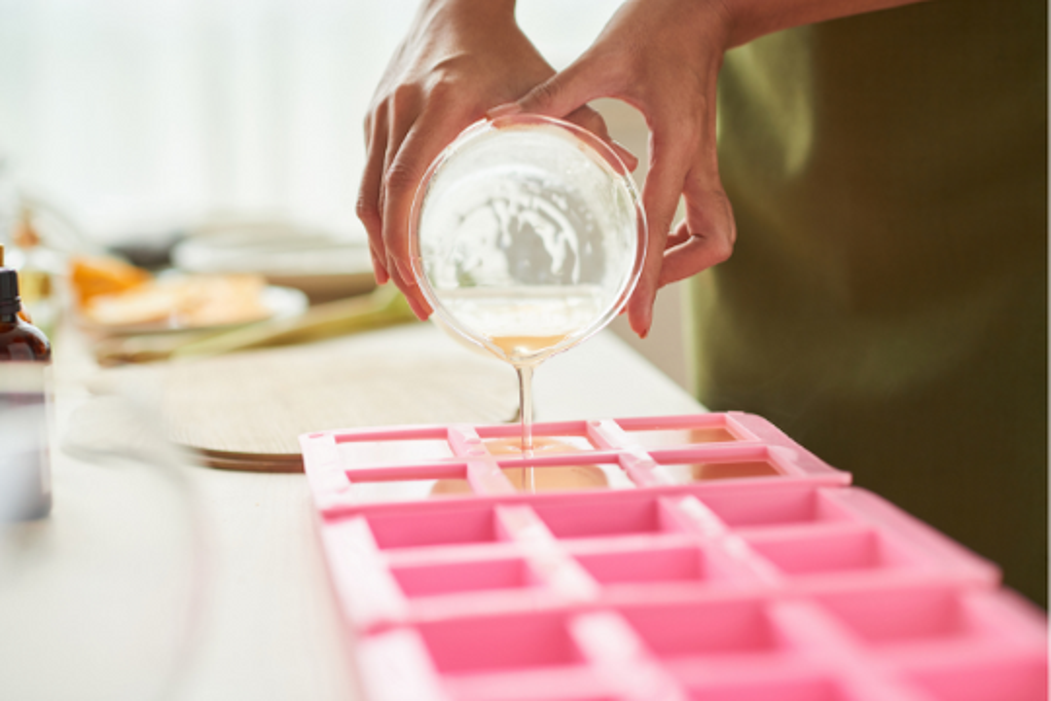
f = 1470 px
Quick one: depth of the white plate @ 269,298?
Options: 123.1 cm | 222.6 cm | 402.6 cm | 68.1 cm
123.1 cm

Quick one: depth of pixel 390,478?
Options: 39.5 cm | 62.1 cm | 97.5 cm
62.1 cm

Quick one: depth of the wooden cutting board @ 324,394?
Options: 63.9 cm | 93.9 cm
93.9 cm

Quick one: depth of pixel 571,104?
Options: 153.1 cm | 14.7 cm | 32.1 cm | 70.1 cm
70.1 cm

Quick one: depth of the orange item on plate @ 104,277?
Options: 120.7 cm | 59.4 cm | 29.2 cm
120.7 cm

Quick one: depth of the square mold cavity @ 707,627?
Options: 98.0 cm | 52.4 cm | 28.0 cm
52.4 cm

